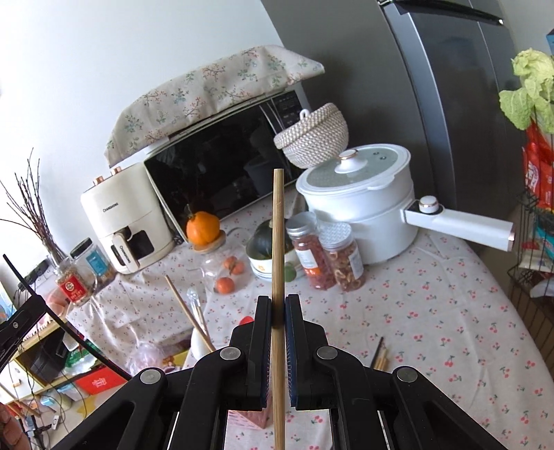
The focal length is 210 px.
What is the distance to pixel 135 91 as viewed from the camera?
72.7 cm

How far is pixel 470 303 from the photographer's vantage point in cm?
30.8

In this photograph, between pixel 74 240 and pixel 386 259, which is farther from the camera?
pixel 74 240

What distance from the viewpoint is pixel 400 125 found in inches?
23.01

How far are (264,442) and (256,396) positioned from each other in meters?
0.31

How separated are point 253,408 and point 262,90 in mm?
659

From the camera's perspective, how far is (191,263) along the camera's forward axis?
2.391 ft

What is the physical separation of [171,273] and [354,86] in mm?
778

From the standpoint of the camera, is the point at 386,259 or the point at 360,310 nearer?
the point at 360,310

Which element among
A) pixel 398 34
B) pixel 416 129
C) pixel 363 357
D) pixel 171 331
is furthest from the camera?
pixel 171 331

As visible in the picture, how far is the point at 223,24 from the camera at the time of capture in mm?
740

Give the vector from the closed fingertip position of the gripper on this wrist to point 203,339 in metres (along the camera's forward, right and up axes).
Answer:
(0.172, -0.097, -0.100)

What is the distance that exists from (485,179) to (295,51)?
79.1 cm

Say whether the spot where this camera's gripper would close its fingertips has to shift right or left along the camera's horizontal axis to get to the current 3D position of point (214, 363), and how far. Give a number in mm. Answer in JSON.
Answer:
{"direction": "left", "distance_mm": 21}

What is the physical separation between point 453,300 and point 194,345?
0.40 m

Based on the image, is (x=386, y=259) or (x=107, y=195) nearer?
(x=386, y=259)

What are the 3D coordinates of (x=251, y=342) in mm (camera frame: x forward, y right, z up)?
(81, -9, -37)

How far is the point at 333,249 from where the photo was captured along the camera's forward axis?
0.41 metres

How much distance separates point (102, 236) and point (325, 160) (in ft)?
2.16

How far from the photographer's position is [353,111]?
0.72m

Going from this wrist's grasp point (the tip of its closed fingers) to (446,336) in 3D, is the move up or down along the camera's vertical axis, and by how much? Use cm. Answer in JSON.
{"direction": "down", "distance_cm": 11.3}

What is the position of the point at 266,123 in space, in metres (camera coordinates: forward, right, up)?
(0.639, -0.031, 0.292)

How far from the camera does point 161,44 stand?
0.69m

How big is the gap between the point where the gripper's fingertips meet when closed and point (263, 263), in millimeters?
393

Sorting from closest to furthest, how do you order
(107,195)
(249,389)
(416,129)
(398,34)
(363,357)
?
(249,389)
(363,357)
(398,34)
(416,129)
(107,195)

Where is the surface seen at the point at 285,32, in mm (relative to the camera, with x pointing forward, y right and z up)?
(747, 26, 751)

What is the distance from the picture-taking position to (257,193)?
70.2cm
